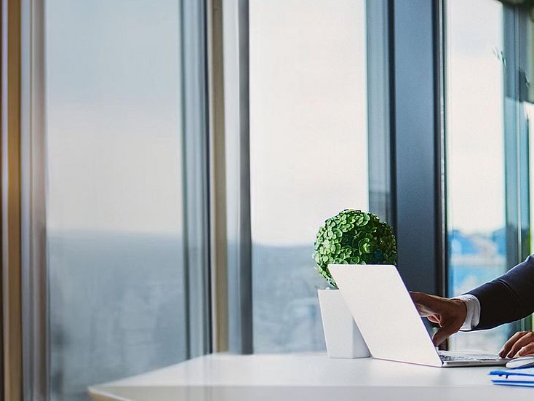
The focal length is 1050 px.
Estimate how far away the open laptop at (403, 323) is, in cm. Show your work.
Opposite edges: (328, 266), (505, 361)
Real size ≈ 36.9 cm
Size in the image = √((505 − 328)² + (361 − 266)²) = 201 px
Distance from the camera = focal length × real size ÷ size in the image = 1050 × 36.9 ÷ 201 = 192.8 cm
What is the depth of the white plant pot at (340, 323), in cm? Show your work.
Opposite edges: (335, 289), (349, 358)
Real size ≈ 14.6 cm
Size in the image = √((349 − 335)² + (358 − 289)²) = 70 px
Distance from the camera = focal length × real size ÷ size in the image = 1050 × 14.6 ÷ 70 = 219.0 cm
